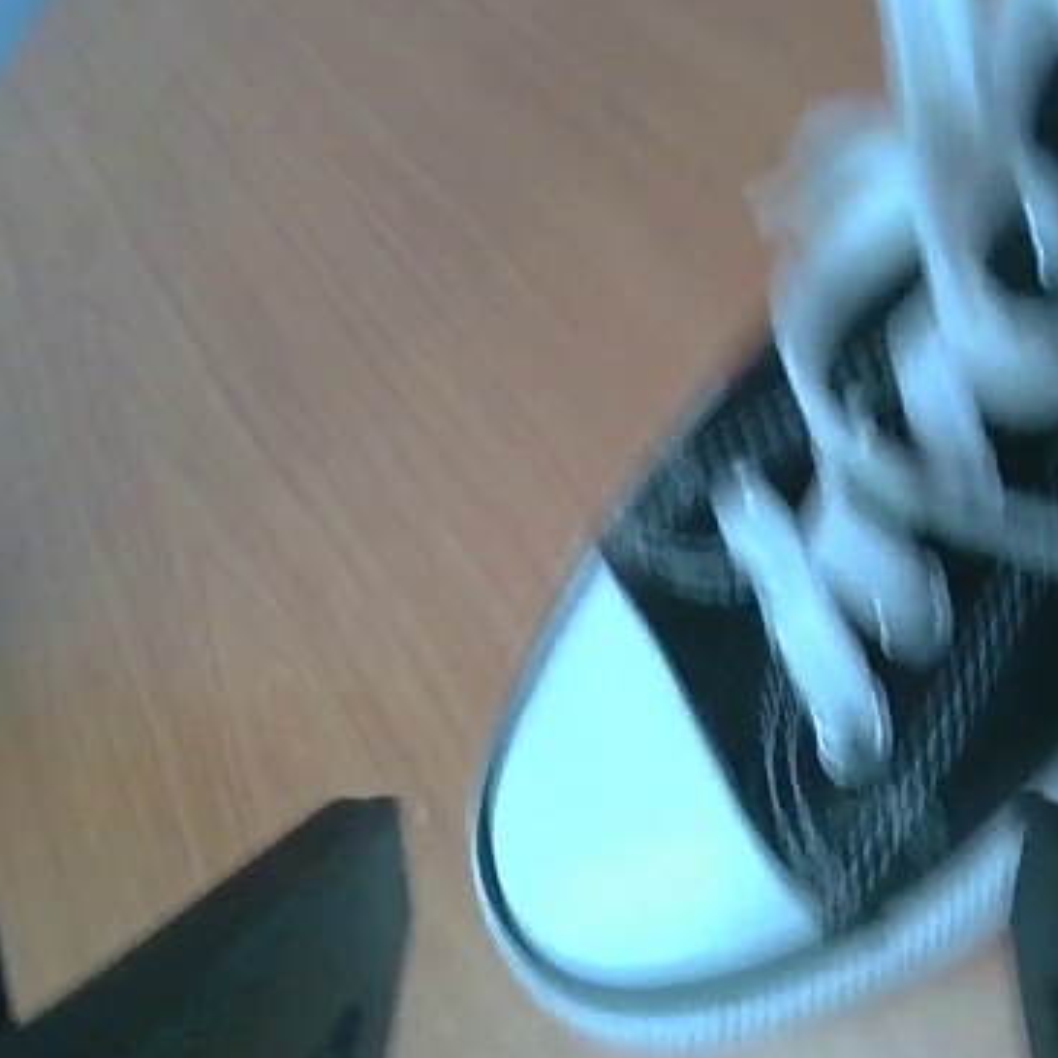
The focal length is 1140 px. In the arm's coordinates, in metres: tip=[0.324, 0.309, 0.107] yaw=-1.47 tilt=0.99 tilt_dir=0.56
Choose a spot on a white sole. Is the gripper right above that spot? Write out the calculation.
White sole: pixel (957, 908)
Spot straight below the gripper: (971, 886)
Offset right in the picture ≈ -0.004 m
Offset up in the picture ≈ -0.003 m
Picture right, in the arm's axes = (cos(yaw), sin(yaw)) = (cos(-1.47), sin(-1.47)) = (0.101, -0.995)
Picture up, in the arm's axes = (-sin(yaw), cos(yaw)) = (0.995, 0.101)
Move = offset right × picture right + offset up × picture up = -0.004 × (0.101, -0.995) + (-0.003) × (0.995, 0.101) = (-0.003, 0.004) m
Target = tip + move = (0.324, 0.309) + (-0.003, 0.004) = (0.321, 0.313) m
Distance to move = √((-0.003)² + 0.004²) = 0.005 m
Lined up (within 0.02 m)? 0.005 < 0.02, so yes
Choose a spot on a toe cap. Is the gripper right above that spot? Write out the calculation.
Toe cap: pixel (632, 873)
Spot straight below the gripper: (971, 886)
Offset right in the picture ≈ -0.046 m
Offset up in the picture ≈ 0.002 m
Picture right, in the arm's axes = (cos(yaw), sin(yaw)) = (cos(-1.47), sin(-1.47)) = (0.101, -0.995)
Picture up, in the arm's axes = (-sin(yaw), cos(yaw)) = (0.995, 0.101)
Move = offset right × picture right + offset up × picture up = -0.046 × (0.101, -0.995) + 0.002 × (0.995, 0.101) = (-0.003, 0.046) m
Target = tip + move = (0.324, 0.309) + (-0.003, 0.046) = (0.321, 0.355) m
Distance to move = √((-0.003)² + 0.046²) = 0.046 m
Lined up (within 0.02 m)? 0.046 ≥ 0.02, so no
